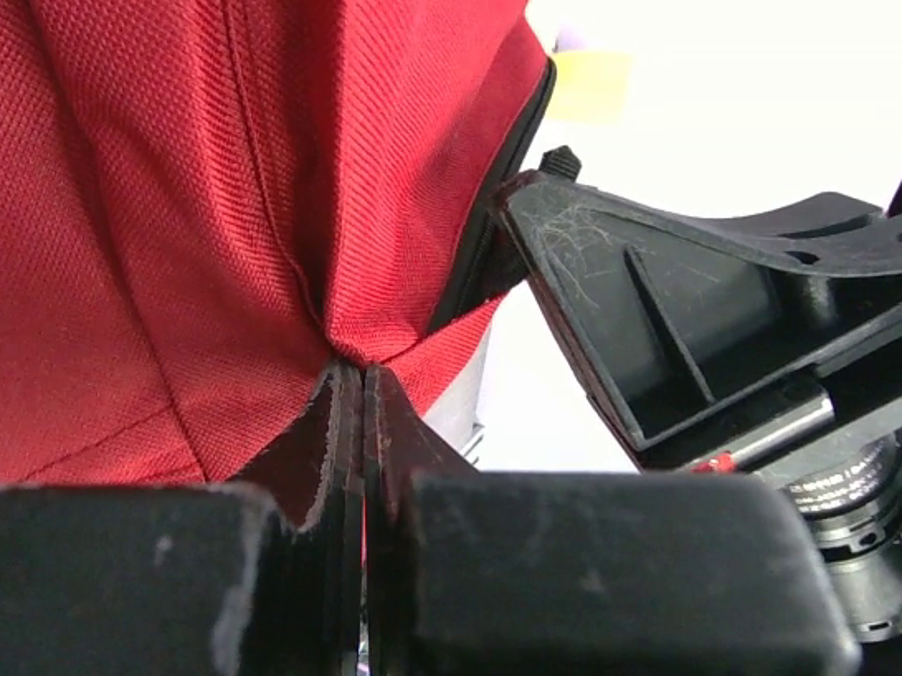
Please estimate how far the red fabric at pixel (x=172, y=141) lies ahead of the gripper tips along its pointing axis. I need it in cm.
1.0 cm.
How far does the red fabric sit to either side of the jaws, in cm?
Left 3.1 cm.
